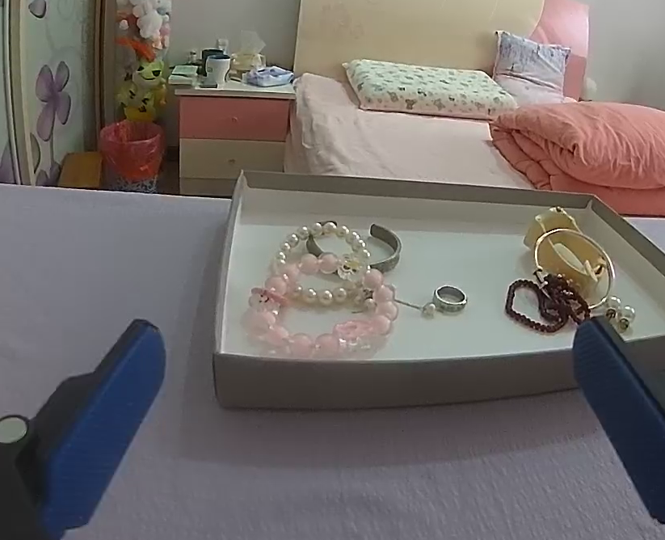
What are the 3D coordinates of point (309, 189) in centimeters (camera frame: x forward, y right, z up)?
(39.3, -1.8, 6.4)

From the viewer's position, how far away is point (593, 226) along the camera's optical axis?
16.50 inches

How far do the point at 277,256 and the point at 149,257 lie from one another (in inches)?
3.52

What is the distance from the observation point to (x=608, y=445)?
0.722 feet

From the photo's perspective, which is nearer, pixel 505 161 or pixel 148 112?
pixel 505 161

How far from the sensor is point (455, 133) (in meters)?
1.664

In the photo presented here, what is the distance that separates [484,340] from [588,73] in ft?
8.744

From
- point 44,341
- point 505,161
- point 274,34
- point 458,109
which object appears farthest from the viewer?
point 274,34

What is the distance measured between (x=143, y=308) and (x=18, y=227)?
0.148m

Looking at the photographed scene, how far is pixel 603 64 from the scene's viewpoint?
2307 millimetres

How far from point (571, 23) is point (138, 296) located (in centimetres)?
256.8

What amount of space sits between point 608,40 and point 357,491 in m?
2.872

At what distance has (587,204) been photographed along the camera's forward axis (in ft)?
1.409

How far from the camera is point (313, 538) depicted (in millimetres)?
177

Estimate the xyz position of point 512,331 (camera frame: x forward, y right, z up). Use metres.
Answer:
(0.299, 0.112, -0.041)

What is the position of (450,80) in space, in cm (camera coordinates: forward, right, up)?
(191.8, 49.0, 78.3)

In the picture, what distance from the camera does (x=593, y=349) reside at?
9.9 cm

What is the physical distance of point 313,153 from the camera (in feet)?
4.825

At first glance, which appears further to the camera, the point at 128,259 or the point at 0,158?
the point at 0,158

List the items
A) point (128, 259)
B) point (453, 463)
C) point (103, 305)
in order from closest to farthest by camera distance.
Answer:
point (453, 463) < point (103, 305) < point (128, 259)

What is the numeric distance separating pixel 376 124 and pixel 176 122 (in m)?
0.899

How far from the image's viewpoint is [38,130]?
4.505 ft
